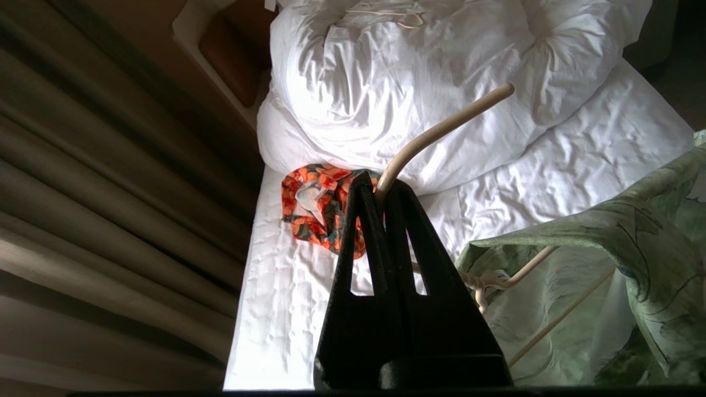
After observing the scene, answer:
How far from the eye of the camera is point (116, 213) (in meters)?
1.389

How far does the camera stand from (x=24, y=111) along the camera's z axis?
1.263 metres

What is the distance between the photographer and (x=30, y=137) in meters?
1.227

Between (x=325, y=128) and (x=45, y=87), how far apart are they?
1193mm

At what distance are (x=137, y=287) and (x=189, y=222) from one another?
395 millimetres

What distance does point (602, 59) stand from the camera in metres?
0.815

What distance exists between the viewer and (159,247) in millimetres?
1510

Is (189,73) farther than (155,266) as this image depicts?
Yes

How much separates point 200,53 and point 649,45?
172.6cm

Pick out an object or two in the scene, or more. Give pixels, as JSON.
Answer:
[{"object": "shirt", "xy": [617, 264]}]

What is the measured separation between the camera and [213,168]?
187.5cm

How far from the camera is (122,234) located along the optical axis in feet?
4.559

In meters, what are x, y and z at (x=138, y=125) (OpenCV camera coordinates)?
(-0.987, -0.338, 1.609)

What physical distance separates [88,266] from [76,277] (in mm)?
50

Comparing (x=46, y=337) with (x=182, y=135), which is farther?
(x=182, y=135)

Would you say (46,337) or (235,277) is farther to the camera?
(235,277)

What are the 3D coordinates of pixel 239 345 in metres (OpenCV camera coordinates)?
(-0.307, 0.391, 0.942)

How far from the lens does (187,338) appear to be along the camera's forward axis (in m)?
1.481
